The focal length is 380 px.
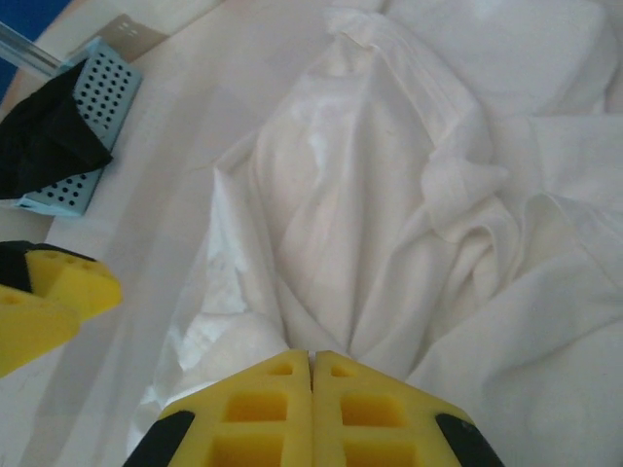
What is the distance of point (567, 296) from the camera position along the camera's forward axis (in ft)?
0.576

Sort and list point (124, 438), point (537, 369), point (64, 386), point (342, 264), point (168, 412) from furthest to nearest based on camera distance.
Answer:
1. point (64, 386)
2. point (124, 438)
3. point (342, 264)
4. point (537, 369)
5. point (168, 412)

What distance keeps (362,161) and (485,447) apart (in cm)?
19.5

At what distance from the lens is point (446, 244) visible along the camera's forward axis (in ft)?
0.722

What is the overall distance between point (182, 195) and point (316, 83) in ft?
0.734

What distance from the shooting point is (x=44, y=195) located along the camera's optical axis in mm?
551

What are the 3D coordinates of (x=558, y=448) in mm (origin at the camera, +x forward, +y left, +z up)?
(160, -105, -91)

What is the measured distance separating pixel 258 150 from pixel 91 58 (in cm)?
48.0

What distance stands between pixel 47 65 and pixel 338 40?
0.722m

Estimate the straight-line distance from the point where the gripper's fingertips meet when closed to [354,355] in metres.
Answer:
0.129

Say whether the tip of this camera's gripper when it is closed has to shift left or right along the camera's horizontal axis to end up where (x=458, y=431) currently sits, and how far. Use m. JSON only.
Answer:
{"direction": "right", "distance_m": 0.022}

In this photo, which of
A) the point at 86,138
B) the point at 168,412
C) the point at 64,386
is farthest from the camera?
the point at 86,138

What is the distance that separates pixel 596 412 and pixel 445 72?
209 mm

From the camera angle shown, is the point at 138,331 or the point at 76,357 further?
the point at 76,357

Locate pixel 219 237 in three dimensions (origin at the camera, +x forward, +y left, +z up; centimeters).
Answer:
(25.9, 6.1, -0.3)

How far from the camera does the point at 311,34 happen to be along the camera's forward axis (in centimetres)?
38.7

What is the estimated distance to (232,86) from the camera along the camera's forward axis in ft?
1.478

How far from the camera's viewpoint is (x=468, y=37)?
26.5cm

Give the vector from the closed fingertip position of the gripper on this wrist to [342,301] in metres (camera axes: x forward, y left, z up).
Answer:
(0.128, -0.017, -0.005)

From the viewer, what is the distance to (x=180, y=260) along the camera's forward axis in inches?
15.28

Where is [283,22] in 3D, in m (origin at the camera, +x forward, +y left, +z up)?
(0.430, 0.029, 0.239)

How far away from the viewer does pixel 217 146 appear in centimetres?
42.2

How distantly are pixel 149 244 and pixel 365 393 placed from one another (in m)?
0.418

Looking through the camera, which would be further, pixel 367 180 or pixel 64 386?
pixel 64 386

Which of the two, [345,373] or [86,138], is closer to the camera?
[345,373]

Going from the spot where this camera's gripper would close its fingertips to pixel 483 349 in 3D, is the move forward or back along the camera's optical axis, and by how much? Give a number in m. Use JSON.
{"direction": "forward", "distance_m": 0.095}

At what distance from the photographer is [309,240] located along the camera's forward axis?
24.9 cm
